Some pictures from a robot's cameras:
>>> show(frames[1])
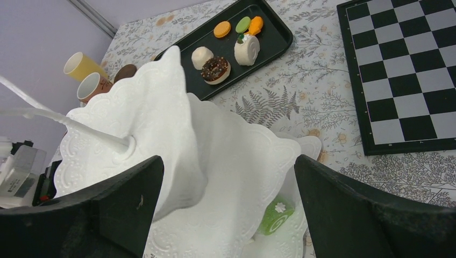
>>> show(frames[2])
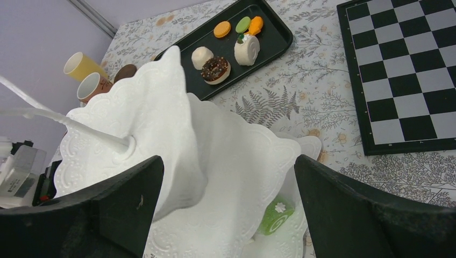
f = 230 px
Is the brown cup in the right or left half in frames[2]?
left
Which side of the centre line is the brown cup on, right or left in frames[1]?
left
